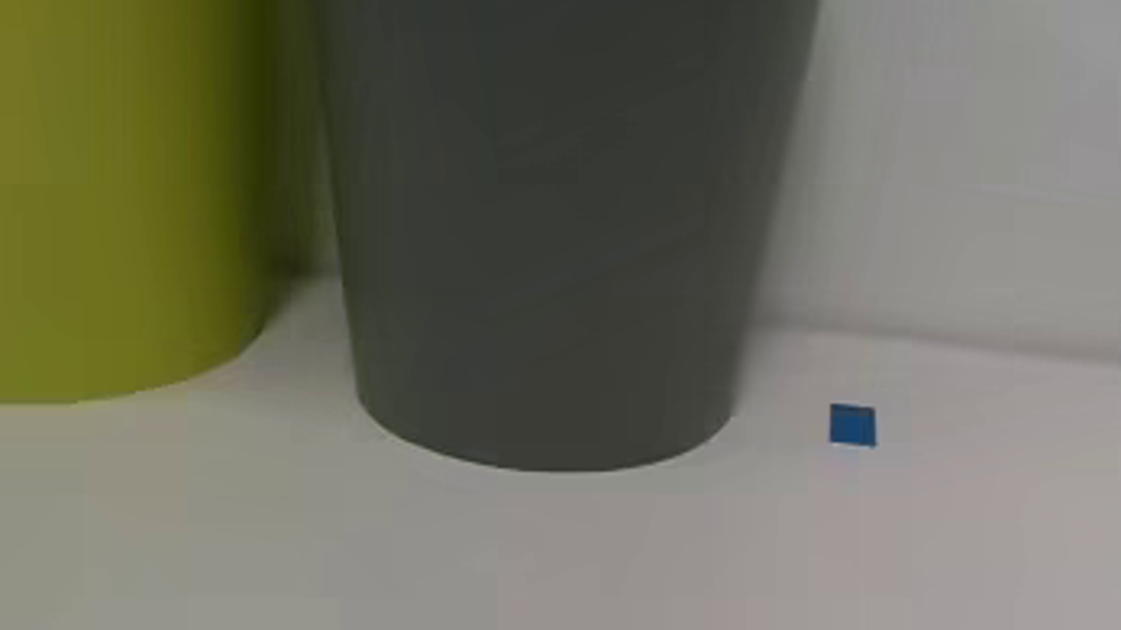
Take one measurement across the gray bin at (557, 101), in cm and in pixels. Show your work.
Physical size ≈ 16.1 cm
Opposite edges: (326, 113), (784, 146)
Apparent size = √((784 - 326)² + (146 - 113)²) = 459 px
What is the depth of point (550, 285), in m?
0.432
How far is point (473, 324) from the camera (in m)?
0.442
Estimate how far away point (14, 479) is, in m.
0.431
